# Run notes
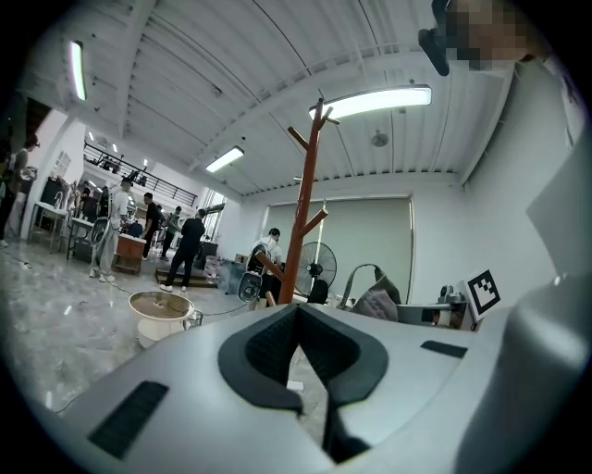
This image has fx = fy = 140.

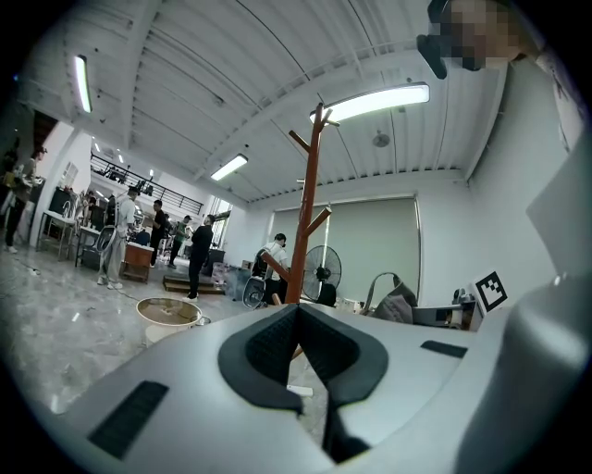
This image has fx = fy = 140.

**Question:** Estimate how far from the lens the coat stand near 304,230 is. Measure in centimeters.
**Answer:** Along the camera's viewing axis, the coat stand near 304,230 is 33 centimetres out.

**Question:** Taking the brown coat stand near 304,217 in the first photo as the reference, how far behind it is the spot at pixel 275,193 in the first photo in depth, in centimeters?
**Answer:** From the camera, the spot at pixel 275,193 in the first photo is more distant than the brown coat stand near 304,217 in the first photo by 322 centimetres.

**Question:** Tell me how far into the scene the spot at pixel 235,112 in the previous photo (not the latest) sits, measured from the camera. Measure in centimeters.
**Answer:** The scene depth at the spot at pixel 235,112 in the previous photo (not the latest) is 149 centimetres.

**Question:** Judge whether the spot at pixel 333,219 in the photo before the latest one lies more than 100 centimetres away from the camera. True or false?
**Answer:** true

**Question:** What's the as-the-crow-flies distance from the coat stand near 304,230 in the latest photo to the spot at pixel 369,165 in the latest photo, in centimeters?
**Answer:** As the crow flies, the coat stand near 304,230 in the latest photo to the spot at pixel 369,165 in the latest photo is 248 centimetres.

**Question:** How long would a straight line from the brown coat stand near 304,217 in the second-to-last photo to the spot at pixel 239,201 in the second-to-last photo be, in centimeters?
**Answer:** The Euclidean distance from the brown coat stand near 304,217 in the second-to-last photo to the spot at pixel 239,201 in the second-to-last photo measures 434 centimetres.

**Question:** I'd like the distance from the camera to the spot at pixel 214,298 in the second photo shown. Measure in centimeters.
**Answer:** The photo places the spot at pixel 214,298 in the second photo shown at a depth of 269 centimetres.

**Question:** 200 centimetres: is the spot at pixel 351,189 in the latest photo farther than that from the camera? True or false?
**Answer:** true

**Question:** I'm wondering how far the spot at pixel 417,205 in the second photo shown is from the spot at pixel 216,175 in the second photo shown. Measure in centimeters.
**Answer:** Measured in 3D, the distance from the spot at pixel 216,175 in the second photo shown to the spot at pixel 417,205 in the second photo shown is 378 centimetres.

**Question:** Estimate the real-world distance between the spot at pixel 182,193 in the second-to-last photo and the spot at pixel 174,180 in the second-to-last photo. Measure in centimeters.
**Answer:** Measured in 3D, the distance from the spot at pixel 182,193 in the second-to-last photo to the spot at pixel 174,180 in the second-to-last photo is 59 centimetres.

